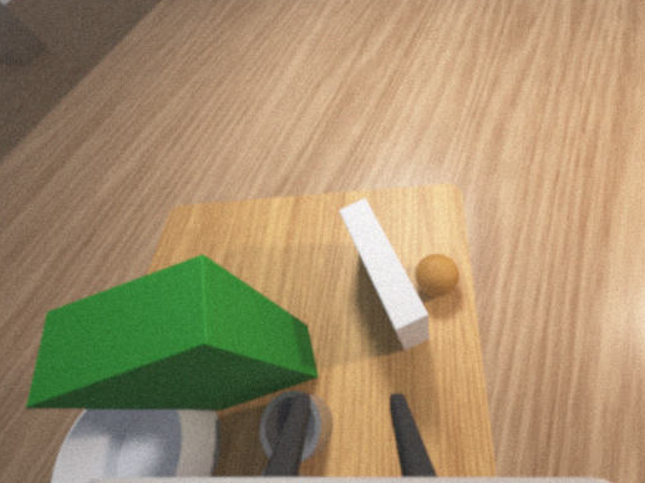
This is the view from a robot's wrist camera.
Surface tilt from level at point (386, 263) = 0 deg
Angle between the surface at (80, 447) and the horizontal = 87 deg
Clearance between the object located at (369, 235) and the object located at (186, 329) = 78 millimetres
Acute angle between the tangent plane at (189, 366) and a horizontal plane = 90 deg
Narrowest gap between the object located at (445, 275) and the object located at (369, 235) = 12 millimetres
